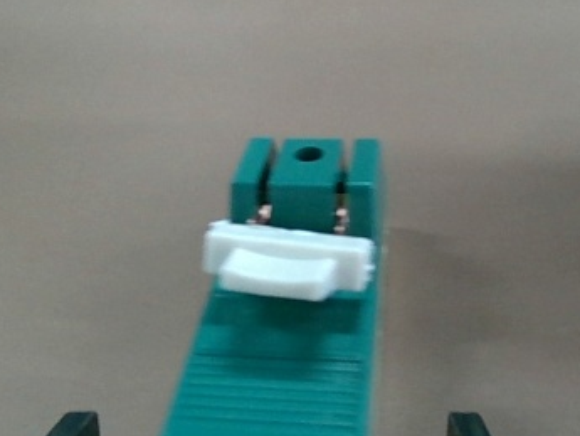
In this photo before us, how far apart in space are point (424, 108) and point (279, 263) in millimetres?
193

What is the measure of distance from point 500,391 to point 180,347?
0.093m

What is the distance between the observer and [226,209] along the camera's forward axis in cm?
25.7

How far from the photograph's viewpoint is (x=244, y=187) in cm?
18.2

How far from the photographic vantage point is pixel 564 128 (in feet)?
0.951

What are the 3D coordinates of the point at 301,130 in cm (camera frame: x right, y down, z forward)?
(0.6, -4.1, 30.7)

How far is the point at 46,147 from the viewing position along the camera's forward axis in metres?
0.312

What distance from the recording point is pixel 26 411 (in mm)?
182

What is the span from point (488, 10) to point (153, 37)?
0.223 metres

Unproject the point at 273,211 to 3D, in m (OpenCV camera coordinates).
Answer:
(-0.004, -0.002, 0.182)

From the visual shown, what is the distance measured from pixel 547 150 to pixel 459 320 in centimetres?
11.6

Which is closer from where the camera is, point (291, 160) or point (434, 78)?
point (291, 160)

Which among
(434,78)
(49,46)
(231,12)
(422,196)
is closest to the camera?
(422,196)

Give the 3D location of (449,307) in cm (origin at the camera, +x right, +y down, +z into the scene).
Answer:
(5.0, 2.8, 20.2)

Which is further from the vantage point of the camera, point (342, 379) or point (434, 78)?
point (434, 78)

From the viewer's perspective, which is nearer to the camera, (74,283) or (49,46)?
(74,283)

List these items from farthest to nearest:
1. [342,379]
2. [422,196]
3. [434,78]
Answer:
[434,78] → [422,196] → [342,379]

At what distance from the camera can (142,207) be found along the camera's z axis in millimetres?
263

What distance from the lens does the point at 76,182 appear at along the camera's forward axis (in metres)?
0.283

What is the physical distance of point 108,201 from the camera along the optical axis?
0.880 feet

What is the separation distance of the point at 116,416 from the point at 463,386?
9.4 centimetres

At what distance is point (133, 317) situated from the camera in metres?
0.210

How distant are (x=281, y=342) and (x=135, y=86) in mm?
247
